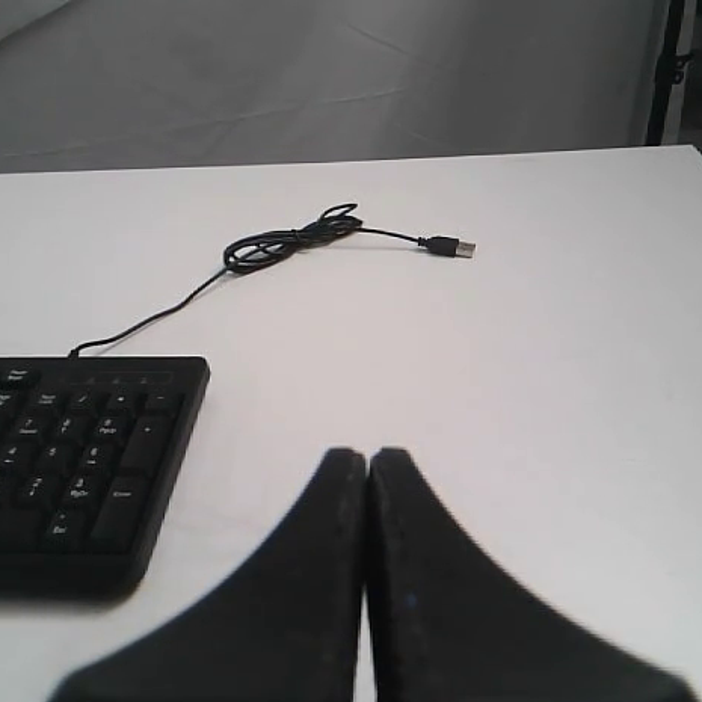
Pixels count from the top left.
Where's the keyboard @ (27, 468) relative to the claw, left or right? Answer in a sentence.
The side of the gripper that the keyboard @ (27, 468) is on is the left.

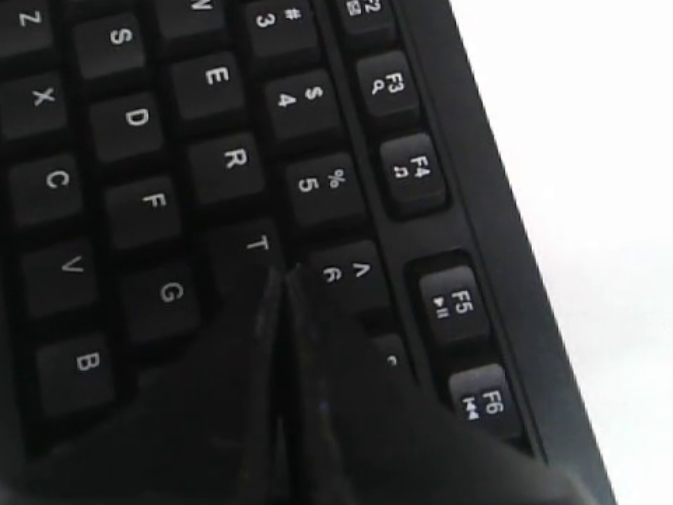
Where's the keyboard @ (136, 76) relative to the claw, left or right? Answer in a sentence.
The side of the gripper that the keyboard @ (136, 76) is on is the left.

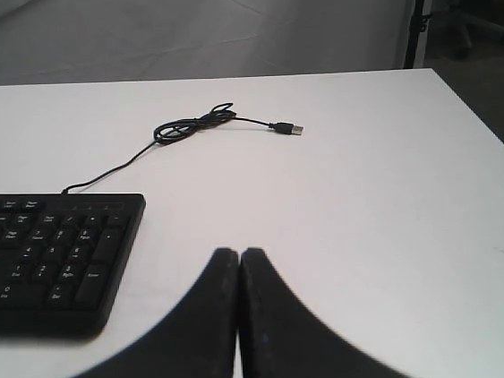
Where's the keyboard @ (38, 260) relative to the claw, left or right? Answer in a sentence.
The side of the gripper that the keyboard @ (38, 260) is on is the left.

